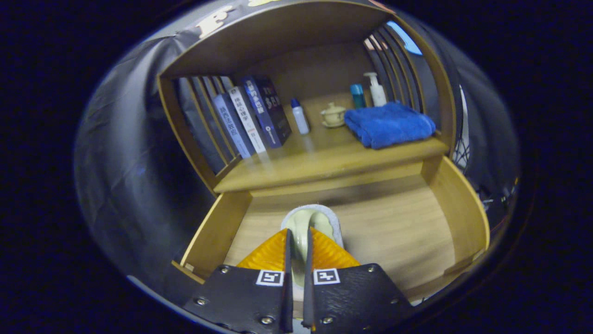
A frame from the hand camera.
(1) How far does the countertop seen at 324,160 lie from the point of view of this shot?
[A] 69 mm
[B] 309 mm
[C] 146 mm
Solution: [B] 309 mm
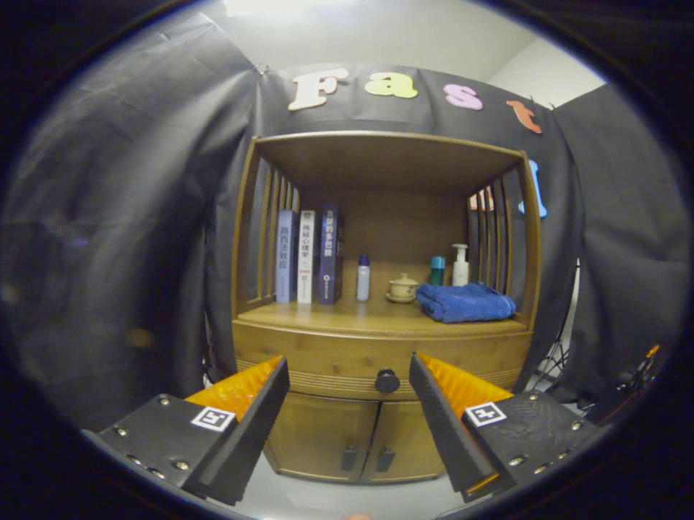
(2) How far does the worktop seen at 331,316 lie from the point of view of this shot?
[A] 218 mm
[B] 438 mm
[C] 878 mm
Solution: [B] 438 mm
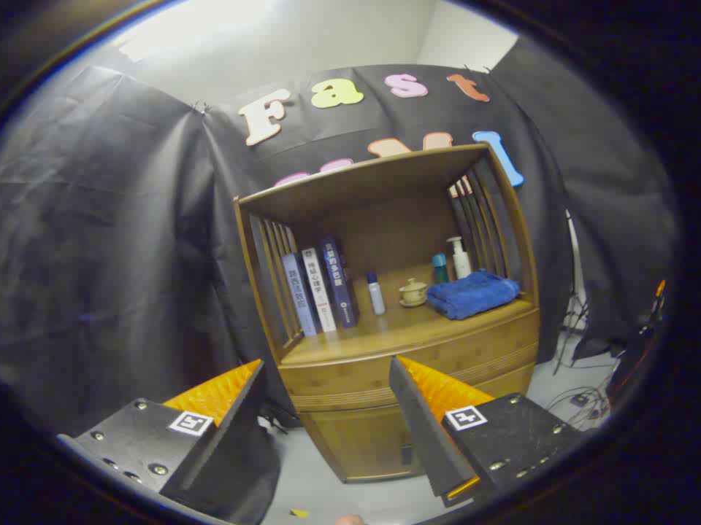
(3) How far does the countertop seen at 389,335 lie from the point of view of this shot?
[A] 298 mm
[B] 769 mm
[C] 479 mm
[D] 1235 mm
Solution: [C] 479 mm
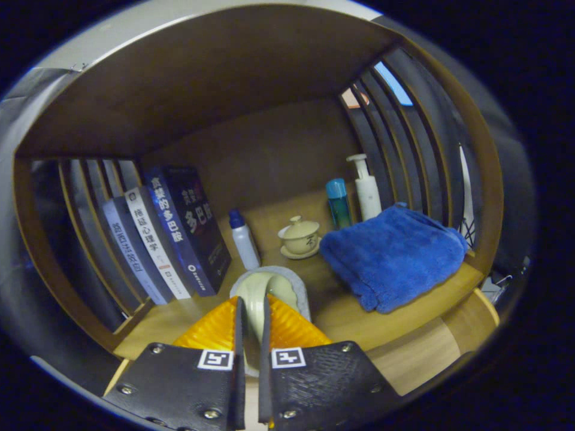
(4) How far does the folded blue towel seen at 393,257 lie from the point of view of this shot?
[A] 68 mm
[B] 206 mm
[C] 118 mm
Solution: [B] 206 mm
